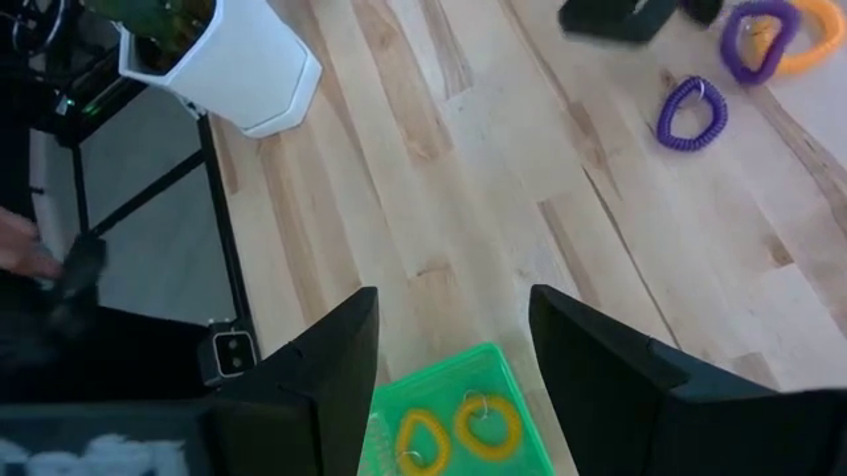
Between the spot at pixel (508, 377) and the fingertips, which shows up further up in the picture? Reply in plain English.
The fingertips are further up in the picture.
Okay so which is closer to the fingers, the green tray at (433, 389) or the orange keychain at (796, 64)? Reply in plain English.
The green tray.
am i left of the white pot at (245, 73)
no
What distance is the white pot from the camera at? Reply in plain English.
Estimated at 15.7 inches.
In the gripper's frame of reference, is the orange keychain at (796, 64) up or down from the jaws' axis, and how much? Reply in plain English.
The gripper should go 2.5 inches up.
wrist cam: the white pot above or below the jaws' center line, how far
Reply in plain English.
Looks like 2.3 inches up.
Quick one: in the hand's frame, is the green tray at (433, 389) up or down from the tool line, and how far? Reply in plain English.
It's 7.5 inches down in the gripper's frame.
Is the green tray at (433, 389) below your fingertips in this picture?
Yes.
